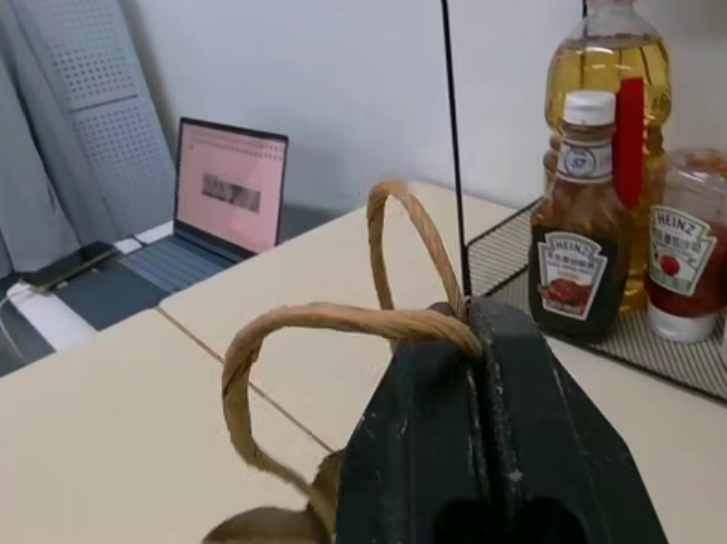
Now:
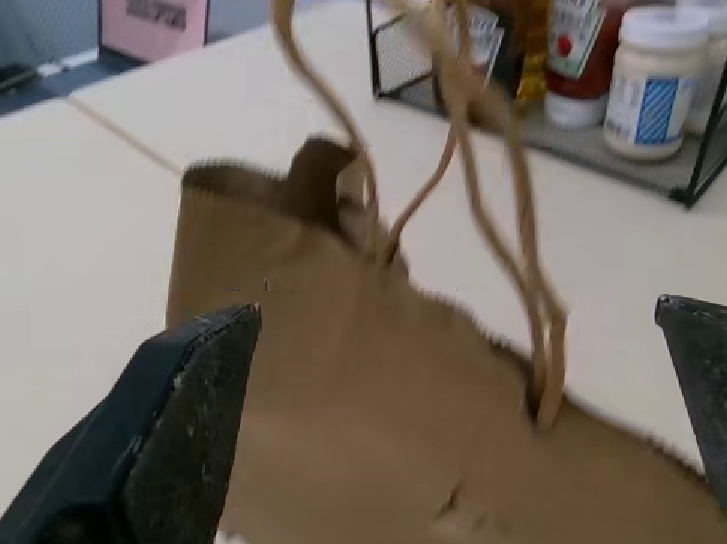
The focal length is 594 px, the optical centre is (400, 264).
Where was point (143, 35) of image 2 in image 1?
[217, 214]
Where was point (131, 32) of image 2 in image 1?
[205, 211]
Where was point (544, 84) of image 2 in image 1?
[647, 294]
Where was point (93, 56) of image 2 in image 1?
[168, 231]
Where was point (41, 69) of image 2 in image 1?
[120, 246]
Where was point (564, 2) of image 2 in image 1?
[668, 225]
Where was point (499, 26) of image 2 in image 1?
[602, 254]
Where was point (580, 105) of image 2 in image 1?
[691, 322]
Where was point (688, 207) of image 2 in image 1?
out of view
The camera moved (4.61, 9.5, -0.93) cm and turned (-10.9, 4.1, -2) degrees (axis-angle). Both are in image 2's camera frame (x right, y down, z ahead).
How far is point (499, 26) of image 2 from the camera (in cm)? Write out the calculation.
In image 1: (602, 254)
Lens distortion: small
With the camera's turn undone = (602, 254) rotated by (10.9, -4.1, 2) degrees = (561, 147)
Parallax in y = 147 − 26 = 121 px
Pixels from centre = 147 − 264 = -117 px
Depth = (focal length × move down − pixels from centre × move ahead) / parallax = (594 × 9.5 − (-117) × (-0.93)) / 121 = (5643 − 108.81) / 121 = 5534.19 / 121 = 45.7 cm
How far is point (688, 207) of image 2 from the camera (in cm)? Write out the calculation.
In image 1: out of view, so can't triangulate
Estimated depth ≈ 40.7 cm
